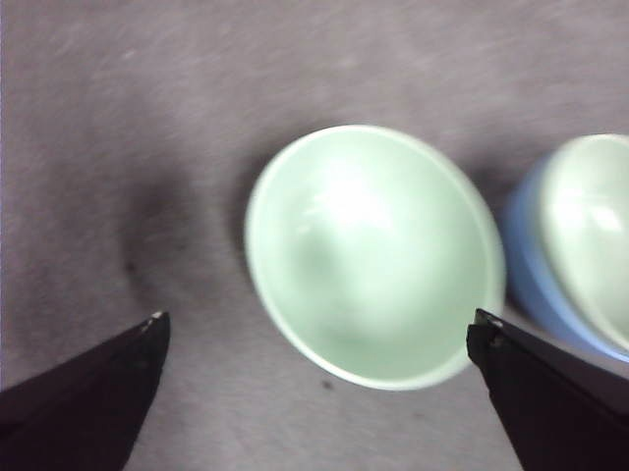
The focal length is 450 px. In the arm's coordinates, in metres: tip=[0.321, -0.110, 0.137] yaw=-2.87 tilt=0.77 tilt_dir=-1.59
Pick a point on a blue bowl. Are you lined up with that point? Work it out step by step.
Blue bowl: at (534, 285)
Spot straight below the gripper: (259, 366)
Gap right in the picture: about 0.158 m
Gap up in the picture: about 0.047 m
Picture right, in the arm's axes = (cos(yaw), sin(yaw)) = (cos(-2.87), sin(-2.87)) = (-0.963, -0.268)
Picture up, in the arm's axes = (-sin(yaw), cos(yaw)) = (0.268, -0.963)
Move = gap right * picture right + gap up * picture up = 0.158 * (-0.963, -0.268) + 0.047 * (0.268, -0.963) = (-0.140, -0.088) m
New position = tip + move = (0.321, -0.110) + (-0.140, -0.088) = (0.181, -0.198) m
Length of the move = sqrt((-0.140)^2 + (-0.088)^2) = 0.165 m
Lined up (within 0.02 m)? 0.165 >= 0.02, so no
